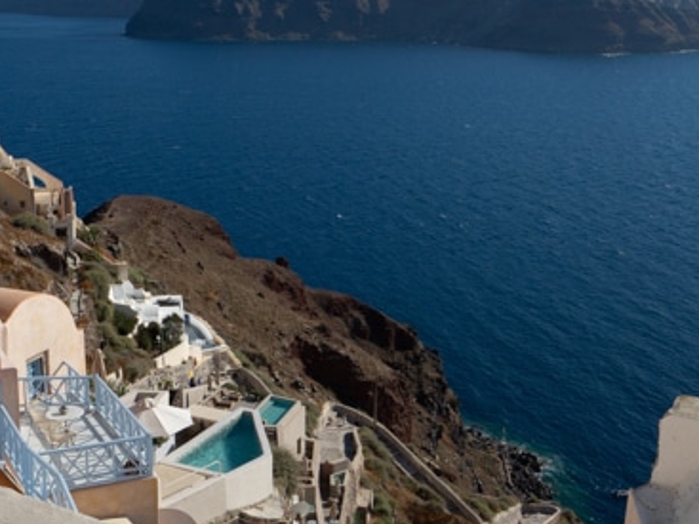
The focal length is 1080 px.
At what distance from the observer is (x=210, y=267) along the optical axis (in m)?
47.5

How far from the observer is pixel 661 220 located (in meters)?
64.3

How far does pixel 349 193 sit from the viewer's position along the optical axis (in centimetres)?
6960

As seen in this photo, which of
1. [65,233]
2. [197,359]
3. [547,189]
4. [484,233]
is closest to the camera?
[197,359]

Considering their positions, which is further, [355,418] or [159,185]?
[159,185]

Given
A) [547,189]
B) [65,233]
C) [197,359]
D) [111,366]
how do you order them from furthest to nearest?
1. [547,189]
2. [65,233]
3. [197,359]
4. [111,366]

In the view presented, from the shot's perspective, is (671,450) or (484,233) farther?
(484,233)

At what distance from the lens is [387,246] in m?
58.4

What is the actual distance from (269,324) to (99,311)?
38.6 feet

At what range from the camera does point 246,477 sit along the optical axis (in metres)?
17.8

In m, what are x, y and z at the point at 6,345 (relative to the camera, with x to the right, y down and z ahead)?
(-4.44, 1.08, 13.65)

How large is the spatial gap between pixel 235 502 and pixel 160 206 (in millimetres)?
38855

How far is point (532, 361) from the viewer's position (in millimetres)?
43963

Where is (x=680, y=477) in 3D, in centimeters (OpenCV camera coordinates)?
(241, 157, 825)

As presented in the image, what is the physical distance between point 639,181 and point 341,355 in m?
41.3

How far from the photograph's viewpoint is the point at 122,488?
1215 cm

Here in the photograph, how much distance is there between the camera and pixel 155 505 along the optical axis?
12.5 metres

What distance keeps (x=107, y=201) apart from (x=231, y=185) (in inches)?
473

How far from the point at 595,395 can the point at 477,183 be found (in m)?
34.5

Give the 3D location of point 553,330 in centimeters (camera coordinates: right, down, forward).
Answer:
(848, 286, 4668)

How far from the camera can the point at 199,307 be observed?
41416mm

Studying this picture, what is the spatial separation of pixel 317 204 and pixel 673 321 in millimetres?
25945
